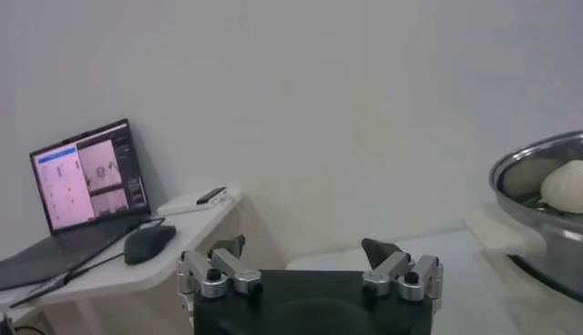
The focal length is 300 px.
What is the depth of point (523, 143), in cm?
57.9
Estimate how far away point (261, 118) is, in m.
0.678
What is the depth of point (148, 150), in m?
0.761
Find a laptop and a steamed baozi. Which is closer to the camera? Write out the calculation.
Laptop: at (89, 183), depth: about 78.2 cm
Steamed baozi: at (561, 188), depth: about 36.1 cm
Compare the depths: 36.1 < 78.2
Closer: steamed baozi
